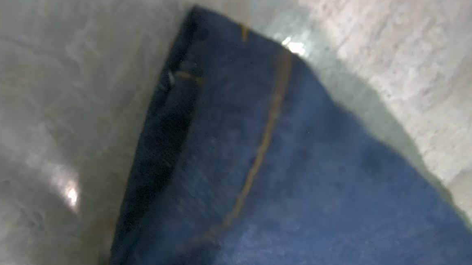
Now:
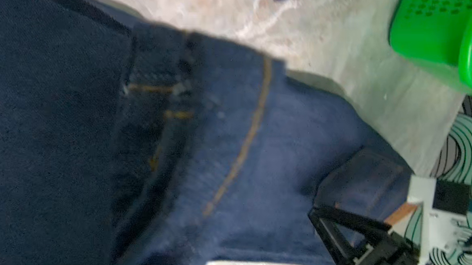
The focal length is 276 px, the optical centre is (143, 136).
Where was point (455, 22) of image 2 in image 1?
out of view
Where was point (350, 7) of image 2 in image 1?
out of view
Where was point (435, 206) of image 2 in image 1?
out of view
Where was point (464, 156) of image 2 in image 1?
out of view
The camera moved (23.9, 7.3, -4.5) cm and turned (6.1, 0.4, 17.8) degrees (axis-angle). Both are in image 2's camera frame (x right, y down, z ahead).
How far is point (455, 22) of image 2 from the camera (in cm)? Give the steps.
In image 1: out of view, so can't triangulate
Depth by eye ~ 31.6 cm
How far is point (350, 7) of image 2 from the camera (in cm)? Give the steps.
In image 1: out of view, so can't triangulate
Depth by eye ~ 34.2 cm
